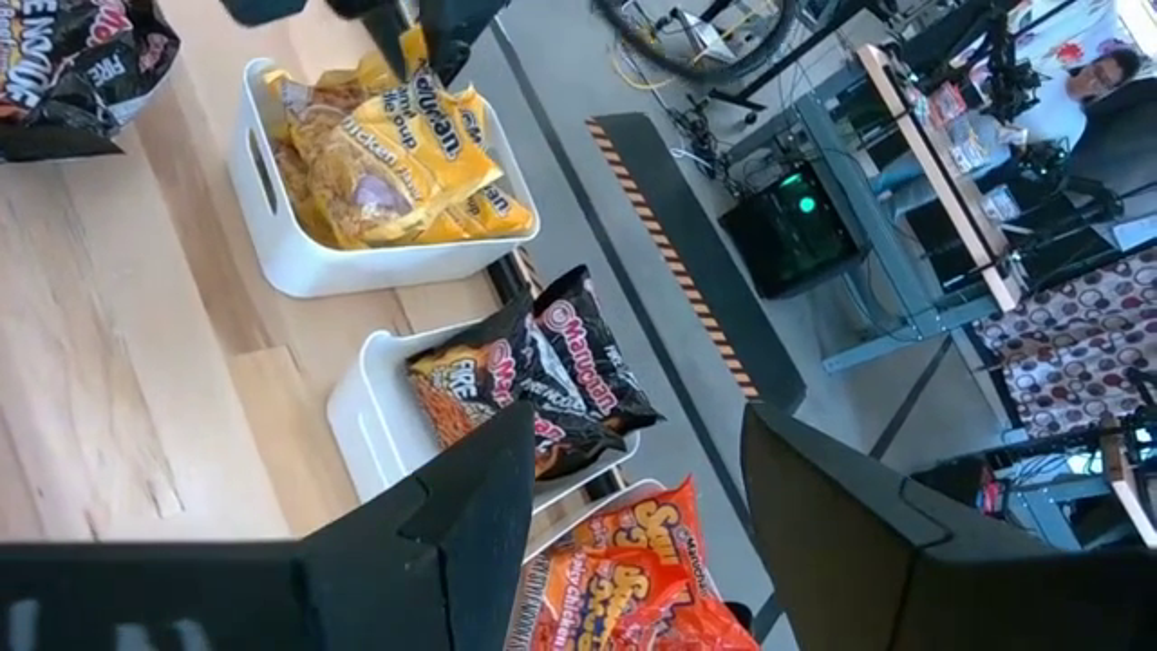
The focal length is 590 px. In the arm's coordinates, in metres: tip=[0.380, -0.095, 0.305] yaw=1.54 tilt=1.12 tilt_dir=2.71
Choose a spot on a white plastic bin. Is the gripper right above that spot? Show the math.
White plastic bin: at (311, 270)
Where the gripper would land: (233, 626)
Gap right in the picture ≈ -0.030 m (as if seen from straight overhead; perspective puts the point's pixel right of the landing spot)
Gap up in the picture ≈ 0.191 m
Picture right, in the arm's axes = (cos(yaw), sin(yaw)) = (cos(1.54), sin(1.54)) = (0.031, 1.000)
Picture up, in the arm's axes = (-sin(yaw), cos(yaw)) = (-1.000, 0.031)
Move = gap right * picture right + gap up * picture up = -0.030 * (0.031, 1.000) + 0.191 * (-1.000, 0.031) = (-0.192, -0.024) m
New position = tip + move = (0.380, -0.095) + (-0.192, -0.024) = (0.188, -0.119) m
Length of the move = sqrt((-0.192)^2 + (-0.024)^2) = 0.193 m
Lined up (within 0.02 m)? 0.193 >= 0.02, so no
